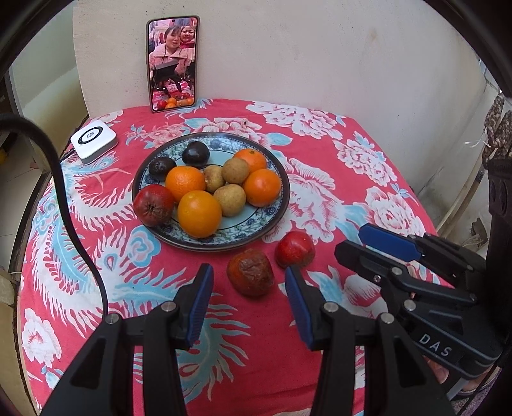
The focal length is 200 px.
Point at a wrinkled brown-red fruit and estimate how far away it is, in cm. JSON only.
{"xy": [249, 270], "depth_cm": 12.1}
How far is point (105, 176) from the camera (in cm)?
17.1
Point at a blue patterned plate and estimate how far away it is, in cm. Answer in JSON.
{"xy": [253, 223], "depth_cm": 16.6}
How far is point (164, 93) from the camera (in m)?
0.239
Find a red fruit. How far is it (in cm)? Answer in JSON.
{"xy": [153, 204], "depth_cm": 12.5}
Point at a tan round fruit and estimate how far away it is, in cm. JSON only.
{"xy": [235, 169], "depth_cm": 15.5}
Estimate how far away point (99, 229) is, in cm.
14.3
